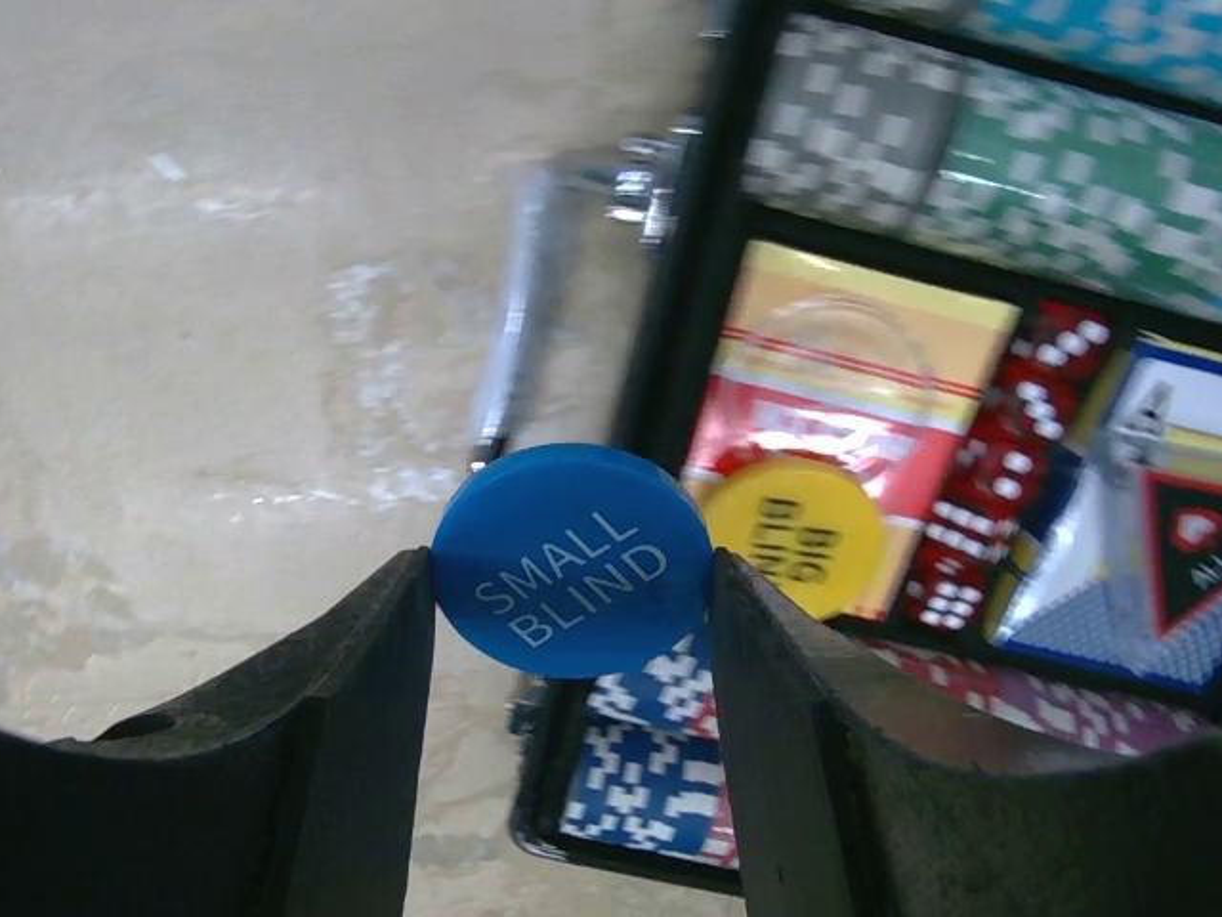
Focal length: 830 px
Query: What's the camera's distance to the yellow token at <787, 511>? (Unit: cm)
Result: Roughly 20.7 cm from the viewpoint.
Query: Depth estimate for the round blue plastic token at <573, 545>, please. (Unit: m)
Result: 0.139 m, roughly.
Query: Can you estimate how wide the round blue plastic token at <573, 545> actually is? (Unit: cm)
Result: I'd say 4.8 cm.
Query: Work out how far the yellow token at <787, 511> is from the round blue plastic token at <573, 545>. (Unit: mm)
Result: Best guess: 86 mm.
